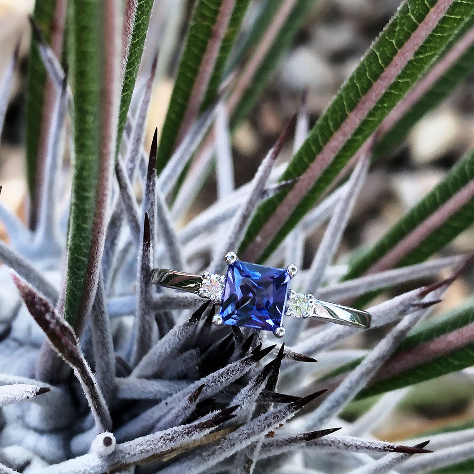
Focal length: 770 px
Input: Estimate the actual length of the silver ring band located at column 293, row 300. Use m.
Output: 0.019 meters
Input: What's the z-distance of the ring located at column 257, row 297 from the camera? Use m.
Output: 0.067 meters
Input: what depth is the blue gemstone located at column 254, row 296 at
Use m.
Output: 0.067 meters
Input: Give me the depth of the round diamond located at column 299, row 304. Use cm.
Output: 7.0 centimeters
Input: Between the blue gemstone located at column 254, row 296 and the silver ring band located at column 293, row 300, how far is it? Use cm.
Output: 0.5 centimeters
